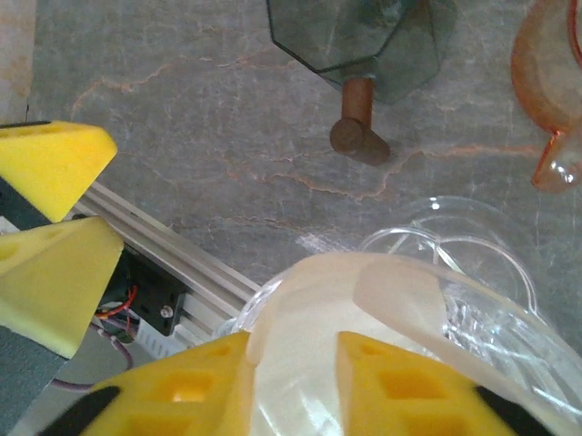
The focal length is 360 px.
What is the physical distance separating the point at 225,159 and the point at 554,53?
257mm

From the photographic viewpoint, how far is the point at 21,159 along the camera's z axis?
7.06 inches

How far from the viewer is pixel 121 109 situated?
15.54 inches

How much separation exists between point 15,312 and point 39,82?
1.625ft

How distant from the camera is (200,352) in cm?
7.7

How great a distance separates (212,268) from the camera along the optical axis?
363 millimetres

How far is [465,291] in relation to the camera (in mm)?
220

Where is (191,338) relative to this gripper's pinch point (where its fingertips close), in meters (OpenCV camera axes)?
(-0.115, 0.102, 0.301)

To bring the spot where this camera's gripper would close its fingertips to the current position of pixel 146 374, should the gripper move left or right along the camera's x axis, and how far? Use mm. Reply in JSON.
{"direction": "left", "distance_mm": 29}

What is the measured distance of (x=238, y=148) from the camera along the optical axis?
12.86 inches

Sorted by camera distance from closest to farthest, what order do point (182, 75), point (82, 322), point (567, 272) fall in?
point (82, 322)
point (567, 272)
point (182, 75)

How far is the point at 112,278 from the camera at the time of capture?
0.384 m

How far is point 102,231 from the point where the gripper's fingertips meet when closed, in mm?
73

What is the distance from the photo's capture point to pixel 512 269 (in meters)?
0.236

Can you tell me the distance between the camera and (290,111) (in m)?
0.296

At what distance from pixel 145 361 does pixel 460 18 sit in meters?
0.479

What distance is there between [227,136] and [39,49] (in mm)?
323

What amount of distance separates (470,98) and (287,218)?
16.7 centimetres

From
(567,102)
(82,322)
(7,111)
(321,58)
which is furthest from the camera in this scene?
(7,111)

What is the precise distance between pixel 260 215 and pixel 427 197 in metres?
0.146

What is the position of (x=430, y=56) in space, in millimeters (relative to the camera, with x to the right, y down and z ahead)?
(85, -99, 221)

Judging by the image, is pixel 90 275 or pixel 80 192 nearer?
pixel 90 275

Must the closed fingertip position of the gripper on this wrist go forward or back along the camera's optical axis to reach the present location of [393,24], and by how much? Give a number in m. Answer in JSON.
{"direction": "forward", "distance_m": 0.068}

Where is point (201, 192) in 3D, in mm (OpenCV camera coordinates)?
(-93, -23, 356)

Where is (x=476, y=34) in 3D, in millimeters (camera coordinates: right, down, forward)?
(117, -116, 226)

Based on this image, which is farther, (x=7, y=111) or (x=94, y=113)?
(x=7, y=111)

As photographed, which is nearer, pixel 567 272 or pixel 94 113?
pixel 567 272
